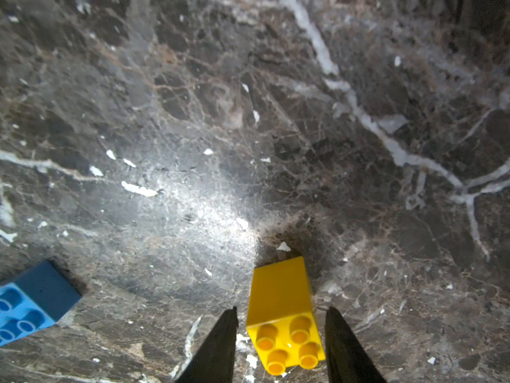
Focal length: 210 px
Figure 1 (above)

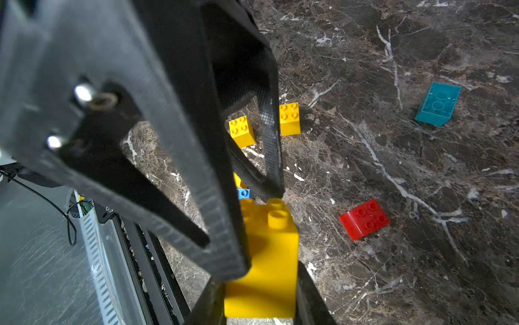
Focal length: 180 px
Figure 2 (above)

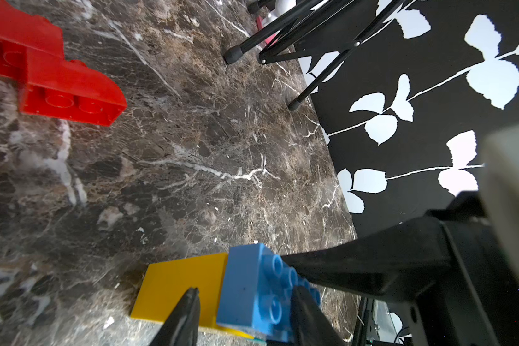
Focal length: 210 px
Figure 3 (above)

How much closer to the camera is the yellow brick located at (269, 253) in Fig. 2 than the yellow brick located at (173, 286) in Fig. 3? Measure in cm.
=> 4.5cm
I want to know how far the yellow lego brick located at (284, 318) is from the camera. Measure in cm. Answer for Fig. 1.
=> approximately 9.8cm
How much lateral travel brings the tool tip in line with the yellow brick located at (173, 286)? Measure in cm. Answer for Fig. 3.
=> 3.9cm to the left
